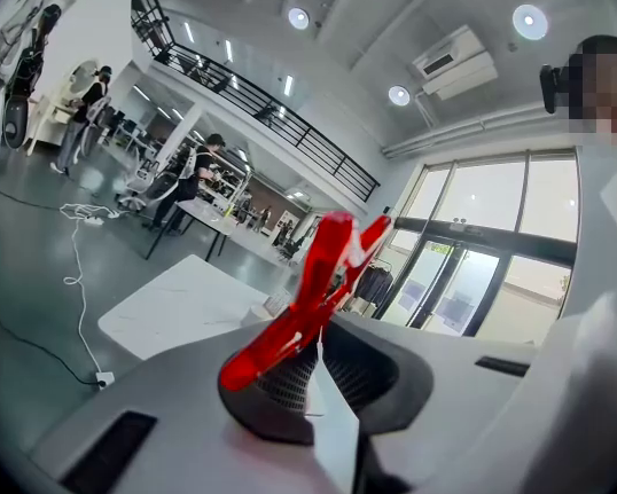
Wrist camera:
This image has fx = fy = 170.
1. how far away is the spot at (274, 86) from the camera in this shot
The spot at (274, 86) sits about 16.7 ft away.
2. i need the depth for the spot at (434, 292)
Looks like 8.0 ft.
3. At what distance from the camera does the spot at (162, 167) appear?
10.5 ft.
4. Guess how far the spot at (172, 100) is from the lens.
11.7 ft or so.
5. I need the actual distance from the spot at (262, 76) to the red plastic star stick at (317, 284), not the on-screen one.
Around 27.1 ft.
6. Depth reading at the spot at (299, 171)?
It's roughly 13.2 ft from the lens.
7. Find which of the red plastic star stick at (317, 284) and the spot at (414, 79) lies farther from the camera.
That would be the spot at (414, 79).
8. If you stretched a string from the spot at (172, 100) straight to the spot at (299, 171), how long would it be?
Approximately 16.4 ft.
